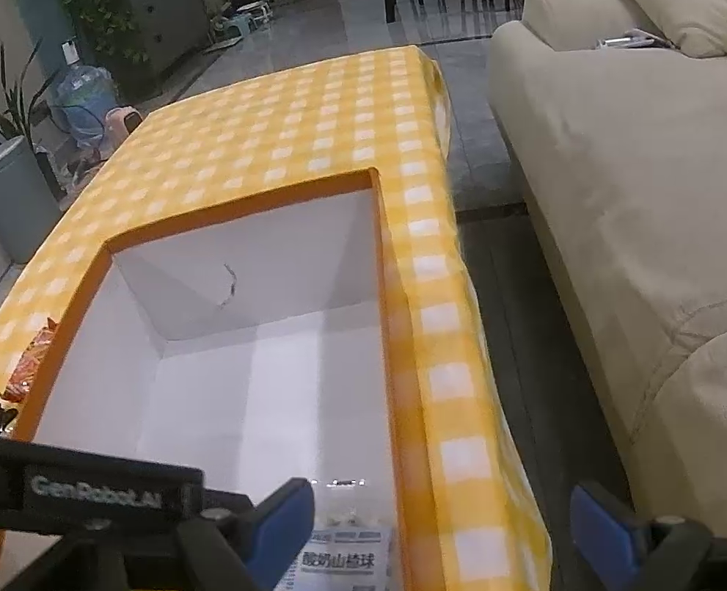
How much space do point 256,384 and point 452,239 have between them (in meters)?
0.216

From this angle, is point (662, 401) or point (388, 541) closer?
point (388, 541)

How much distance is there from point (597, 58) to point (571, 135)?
266 mm

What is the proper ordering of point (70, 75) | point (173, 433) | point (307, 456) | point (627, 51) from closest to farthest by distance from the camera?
point (307, 456) < point (173, 433) < point (627, 51) < point (70, 75)

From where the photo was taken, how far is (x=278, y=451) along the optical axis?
351 mm

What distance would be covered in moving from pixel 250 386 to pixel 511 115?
804 mm

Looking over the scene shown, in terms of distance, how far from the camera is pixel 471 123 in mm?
1673

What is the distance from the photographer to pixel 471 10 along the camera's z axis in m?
3.060

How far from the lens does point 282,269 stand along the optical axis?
1.379 feet

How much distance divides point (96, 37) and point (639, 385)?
10.598 ft

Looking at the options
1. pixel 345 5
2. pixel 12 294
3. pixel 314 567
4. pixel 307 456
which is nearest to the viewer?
pixel 314 567

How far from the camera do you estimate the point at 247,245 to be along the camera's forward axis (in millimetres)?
405

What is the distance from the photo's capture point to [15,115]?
6.127 ft

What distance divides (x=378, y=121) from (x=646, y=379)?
492 mm

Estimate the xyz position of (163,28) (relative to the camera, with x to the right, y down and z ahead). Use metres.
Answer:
(-1.320, -1.707, 3.056)

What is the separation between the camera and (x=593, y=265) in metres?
0.588

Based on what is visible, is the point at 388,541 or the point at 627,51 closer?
the point at 388,541

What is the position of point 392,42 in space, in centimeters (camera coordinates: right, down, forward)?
(11.6, -135.1, 271.9)

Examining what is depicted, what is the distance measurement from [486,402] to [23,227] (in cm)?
188.3

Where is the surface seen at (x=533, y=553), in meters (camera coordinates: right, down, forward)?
(0.096, 0.149, 0.281)

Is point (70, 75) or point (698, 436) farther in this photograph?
point (70, 75)

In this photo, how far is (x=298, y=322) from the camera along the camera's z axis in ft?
1.451

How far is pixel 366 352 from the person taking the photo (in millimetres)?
400
